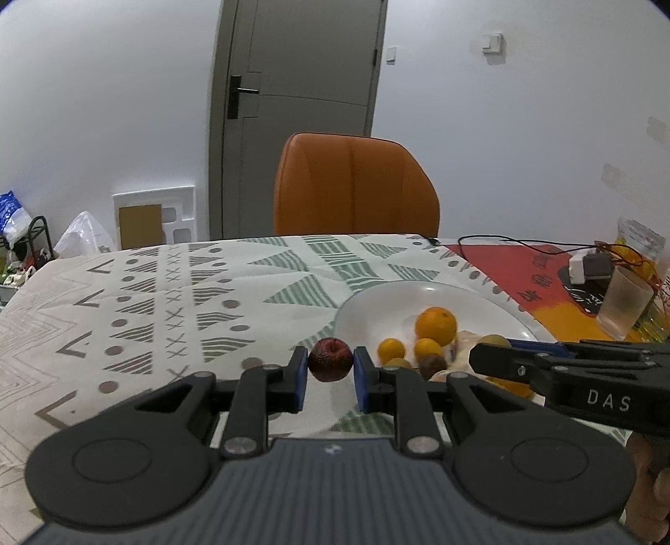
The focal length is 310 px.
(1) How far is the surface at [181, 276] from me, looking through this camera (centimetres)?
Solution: Somewhere near 34.9 centimetres.
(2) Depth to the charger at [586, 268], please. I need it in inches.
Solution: It's roughly 18.5 inches from the lens.
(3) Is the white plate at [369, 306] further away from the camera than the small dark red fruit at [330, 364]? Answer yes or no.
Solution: yes
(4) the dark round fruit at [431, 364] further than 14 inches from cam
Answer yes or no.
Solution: no
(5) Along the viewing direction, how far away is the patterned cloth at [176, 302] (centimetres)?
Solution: It's about 30.5 centimetres away.
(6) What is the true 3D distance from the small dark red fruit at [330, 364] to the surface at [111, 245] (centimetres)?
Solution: Roughly 161.3 centimetres in a straight line.
